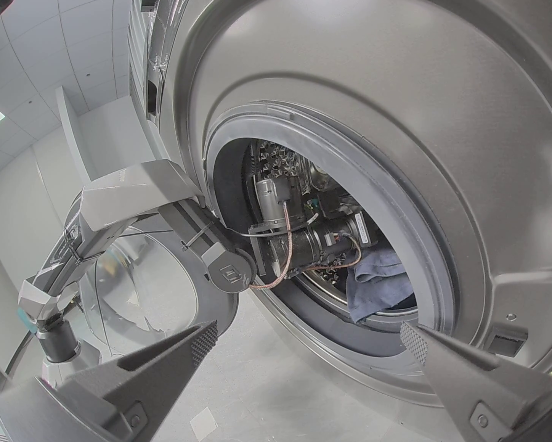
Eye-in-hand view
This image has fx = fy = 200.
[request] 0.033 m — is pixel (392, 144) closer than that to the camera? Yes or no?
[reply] no
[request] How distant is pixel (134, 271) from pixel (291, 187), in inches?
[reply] approx 15.3 in
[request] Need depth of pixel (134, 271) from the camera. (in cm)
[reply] Maybe 38.0 cm.
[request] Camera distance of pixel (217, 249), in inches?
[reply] It's roughly 9.1 in from the lens.
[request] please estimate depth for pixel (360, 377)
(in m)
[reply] Around 0.241 m.
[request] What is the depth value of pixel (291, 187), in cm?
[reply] About 22.8 cm from the camera.
